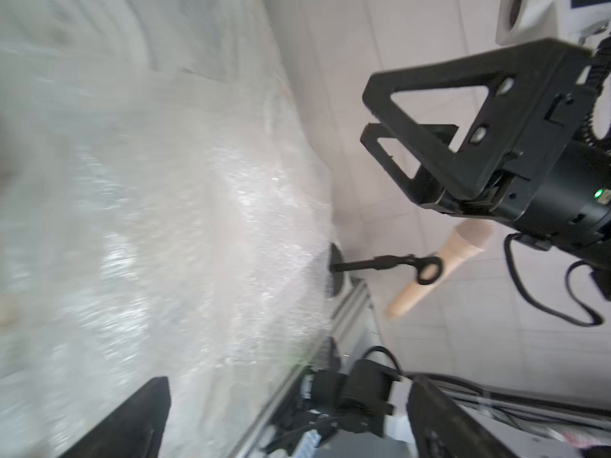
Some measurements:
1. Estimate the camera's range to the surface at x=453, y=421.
The surface at x=453, y=421 sits 0.070 metres from the camera.
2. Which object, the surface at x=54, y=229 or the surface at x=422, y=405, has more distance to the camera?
For the surface at x=54, y=229 versus the surface at x=422, y=405, the deeper object is the surface at x=54, y=229.
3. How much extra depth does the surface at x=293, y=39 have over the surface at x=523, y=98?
The depth of the surface at x=293, y=39 exceeds that of the surface at x=523, y=98 by 0.434 metres.
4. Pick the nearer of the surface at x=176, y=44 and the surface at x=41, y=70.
Comparing the surface at x=176, y=44 with the surface at x=41, y=70, the nearer to the camera is the surface at x=41, y=70.
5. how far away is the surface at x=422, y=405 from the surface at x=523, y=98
As the crow flies, the surface at x=523, y=98 to the surface at x=422, y=405 is 0.127 metres.
